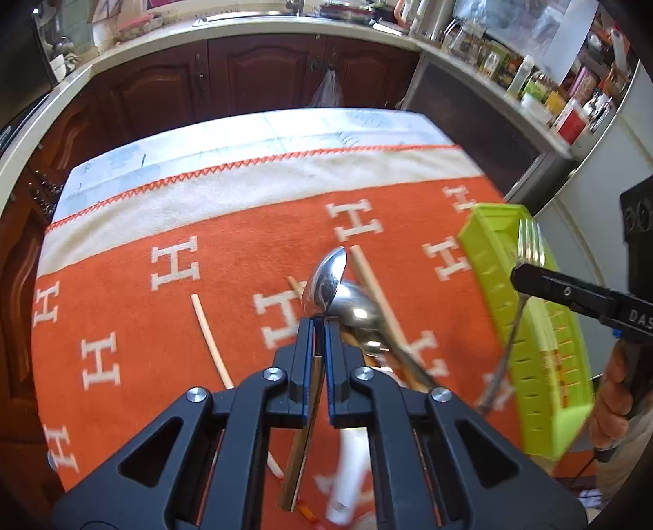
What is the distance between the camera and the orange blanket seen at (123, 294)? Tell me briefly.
I'd say 16.8cm.

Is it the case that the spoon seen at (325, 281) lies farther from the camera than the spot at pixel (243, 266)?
nope

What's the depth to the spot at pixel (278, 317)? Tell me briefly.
About 18.5cm from the camera.

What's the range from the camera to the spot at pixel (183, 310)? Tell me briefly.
Depth: 17.4cm.

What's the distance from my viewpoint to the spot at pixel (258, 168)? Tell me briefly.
The camera is 26.3cm from the spot at pixel (258, 168).

